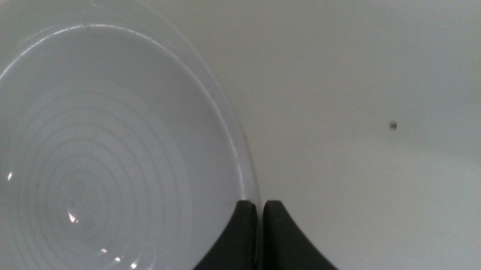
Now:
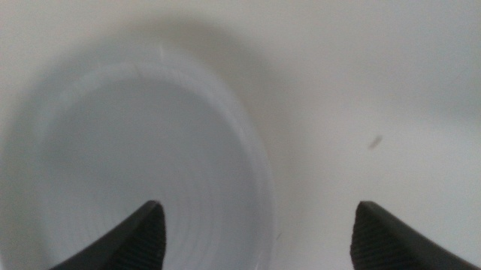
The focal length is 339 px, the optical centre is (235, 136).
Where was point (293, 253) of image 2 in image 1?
hidden
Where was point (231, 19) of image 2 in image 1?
out of view
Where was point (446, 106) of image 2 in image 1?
[477, 86]
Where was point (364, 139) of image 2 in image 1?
[384, 121]
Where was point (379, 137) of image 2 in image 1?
[401, 120]
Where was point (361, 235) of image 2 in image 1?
on the gripper
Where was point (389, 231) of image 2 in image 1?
on the gripper
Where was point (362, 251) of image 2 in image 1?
on the gripper
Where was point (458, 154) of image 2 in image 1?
out of view
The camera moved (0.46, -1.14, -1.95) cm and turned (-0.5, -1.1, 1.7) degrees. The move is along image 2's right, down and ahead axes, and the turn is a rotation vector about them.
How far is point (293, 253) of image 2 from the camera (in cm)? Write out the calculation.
Match in image 1: hidden, so can't triangulate
Depth: about 18.1 cm
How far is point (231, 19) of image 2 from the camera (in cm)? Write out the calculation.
Match in image 1: out of view, so can't triangulate
Depth: about 19.0 cm
